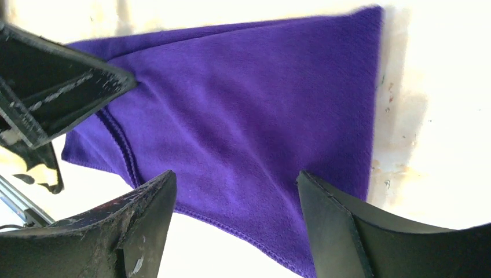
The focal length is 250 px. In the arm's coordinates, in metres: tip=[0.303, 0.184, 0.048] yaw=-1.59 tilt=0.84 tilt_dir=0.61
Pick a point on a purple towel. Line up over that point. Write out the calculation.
Purple towel: pixel (248, 108)
Spot straight below the gripper: (258, 165)
Error right in the image ~ -0.009 m
Error up in the image ~ 0.037 m
Image right, in the arm's axes = (cos(yaw), sin(yaw)) = (cos(-1.59), sin(-1.59)) = (-0.019, -1.000)
Image up, in the arm's axes = (-sin(yaw), cos(yaw)) = (1.000, -0.019)
Move = error right * image right + error up * image up = -0.009 * (-0.019, -1.000) + 0.037 * (1.000, -0.019) = (0.037, 0.008) m
Goal = tip + move = (0.303, 0.184) + (0.037, 0.008) = (0.340, 0.192) m
Distance to move = sqrt(0.037**2 + 0.008**2) = 0.038 m
Lined up to begin with (within 0.02 m)? 0.038 >= 0.02, so no
